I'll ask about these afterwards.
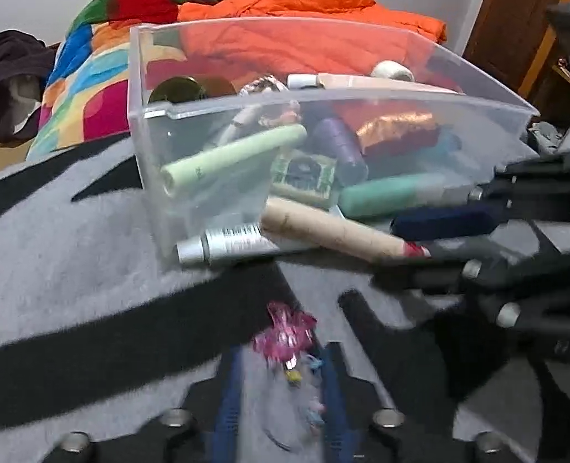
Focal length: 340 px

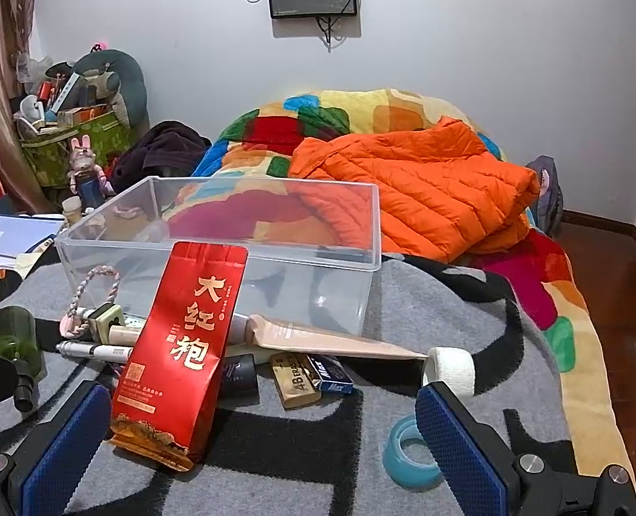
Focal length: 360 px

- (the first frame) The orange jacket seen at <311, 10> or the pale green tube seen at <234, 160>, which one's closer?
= pale green tube
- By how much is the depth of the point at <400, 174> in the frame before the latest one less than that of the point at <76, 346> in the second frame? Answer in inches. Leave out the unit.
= 1.5
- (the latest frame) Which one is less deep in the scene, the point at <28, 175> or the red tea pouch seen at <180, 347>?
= red tea pouch seen at <180, 347>
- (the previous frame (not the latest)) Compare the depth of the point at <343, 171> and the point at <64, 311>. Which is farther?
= point at <343, 171>
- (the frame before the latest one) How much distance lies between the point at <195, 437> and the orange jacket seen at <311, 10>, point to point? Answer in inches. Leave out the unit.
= 26.7
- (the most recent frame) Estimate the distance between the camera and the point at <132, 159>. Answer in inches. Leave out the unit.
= 39.1
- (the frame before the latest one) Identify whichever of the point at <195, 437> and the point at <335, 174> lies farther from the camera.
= point at <335, 174>
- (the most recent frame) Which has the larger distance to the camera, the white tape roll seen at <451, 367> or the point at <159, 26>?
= point at <159, 26>
